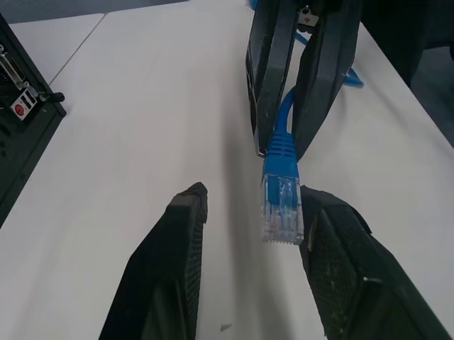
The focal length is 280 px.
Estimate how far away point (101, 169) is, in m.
0.23
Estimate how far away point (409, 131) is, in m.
0.23
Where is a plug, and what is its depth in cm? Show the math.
Location: (281, 205)
Opposite edges: (262, 187), (299, 187)
Apparent span = 299 - 262 = 37 px
Actual span ≈ 1.1 cm
Distance = focal length * actual span / apparent span = 280 * 1.1 / 37 = 8.3 cm
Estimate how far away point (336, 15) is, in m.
0.10
